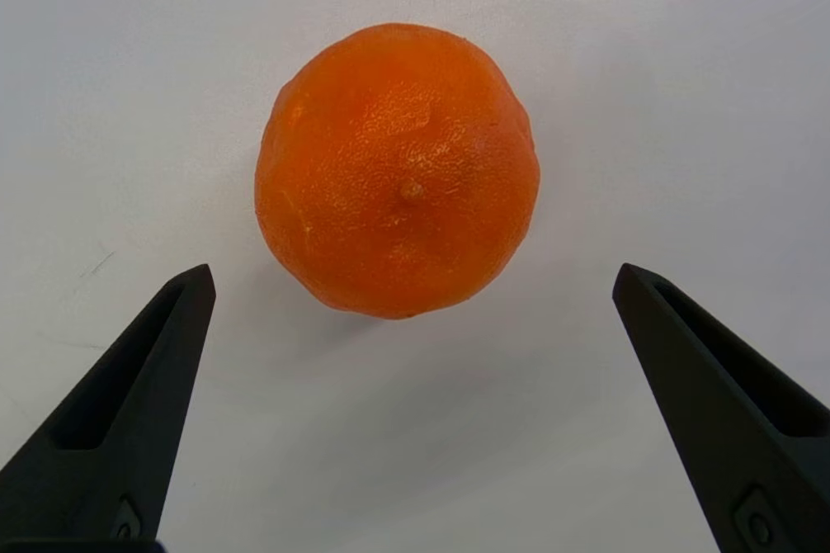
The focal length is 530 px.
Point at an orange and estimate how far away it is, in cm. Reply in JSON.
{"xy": [397, 163], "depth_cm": 11.1}
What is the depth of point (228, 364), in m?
0.208
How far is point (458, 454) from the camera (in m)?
0.215
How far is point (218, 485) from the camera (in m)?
0.224
